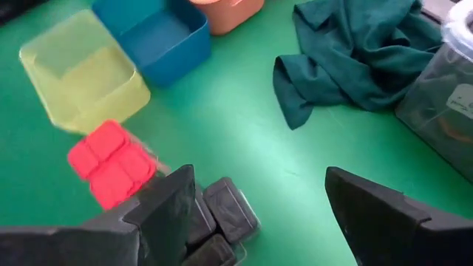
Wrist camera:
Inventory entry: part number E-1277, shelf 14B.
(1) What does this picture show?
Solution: It shows a robot gripper's view of a green surface with colourful small containers, blocky objects, a dark cloth and a clear container.
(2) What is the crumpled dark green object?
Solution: It is a piece of cloth.
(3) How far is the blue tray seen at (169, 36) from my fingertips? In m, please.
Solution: 0.406 m
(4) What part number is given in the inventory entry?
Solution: The part number is E-1277.
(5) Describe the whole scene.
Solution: A green surface holds several small open containers in yellow, blue and orange, with a red object and some dark grey blocky objects nearer the camera. A crumpled dark green cloth lies at the upper right beside a clear container. Dark gripper fingers reach in from the bottom edge.
